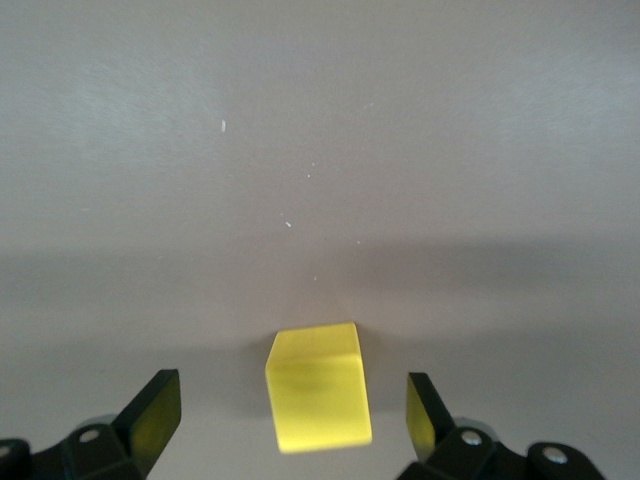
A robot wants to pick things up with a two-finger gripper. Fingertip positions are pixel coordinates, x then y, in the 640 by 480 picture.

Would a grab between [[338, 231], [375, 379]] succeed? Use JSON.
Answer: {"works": false, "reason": "finger_hits_object"}

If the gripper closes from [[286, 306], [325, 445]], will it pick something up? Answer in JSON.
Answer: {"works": true}

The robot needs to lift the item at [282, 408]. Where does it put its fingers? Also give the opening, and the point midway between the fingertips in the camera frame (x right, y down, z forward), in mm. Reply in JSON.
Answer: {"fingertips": [[260, 384], [383, 369]], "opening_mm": 71, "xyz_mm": [-1, 77, 219]}

